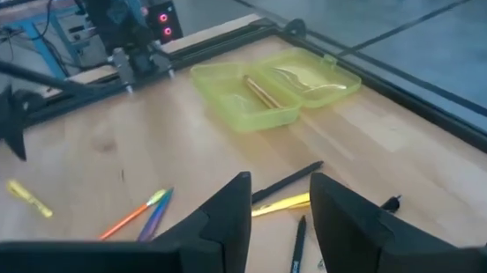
<question>If a tool must reach the blue pen @ (x=150, y=228) from the side facing the dark pen @ (x=299, y=244), is that right or left, from the camera's view?</question>
<answer>right</answer>
<question>Would you disagree or agree that, from the camera's view, the blue pen @ (x=150, y=228) is not on the gripper's left?</question>
<answer>disagree</answer>
